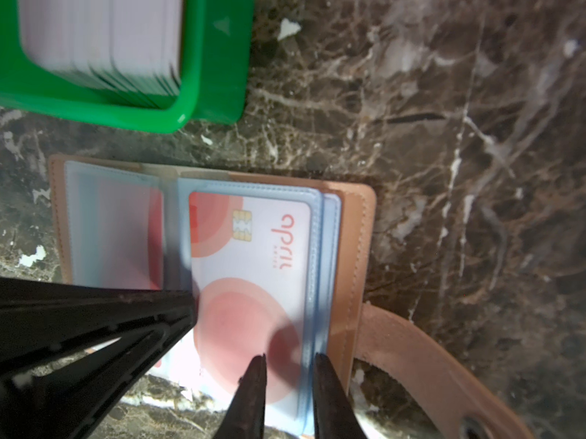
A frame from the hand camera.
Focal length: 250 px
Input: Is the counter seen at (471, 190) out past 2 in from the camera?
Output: Yes
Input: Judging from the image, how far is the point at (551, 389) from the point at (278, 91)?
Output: 5 in
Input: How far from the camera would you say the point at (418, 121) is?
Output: 3 in
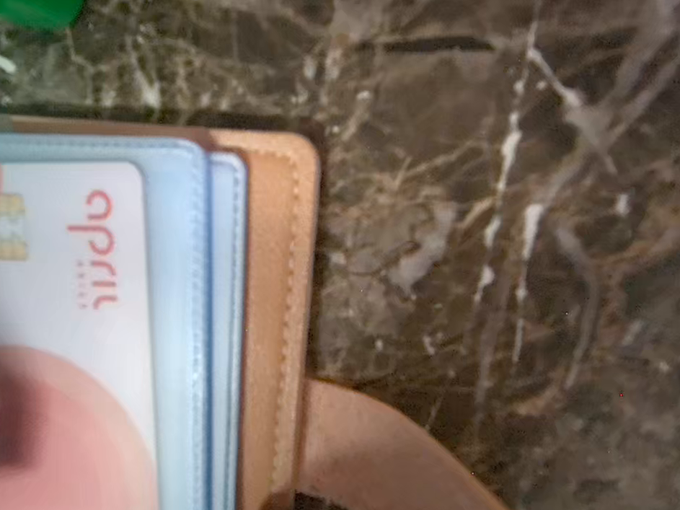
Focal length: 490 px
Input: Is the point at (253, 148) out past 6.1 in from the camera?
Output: No
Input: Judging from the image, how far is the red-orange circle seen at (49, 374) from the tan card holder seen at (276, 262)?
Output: 2 in
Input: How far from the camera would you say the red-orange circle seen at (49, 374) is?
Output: 3 in
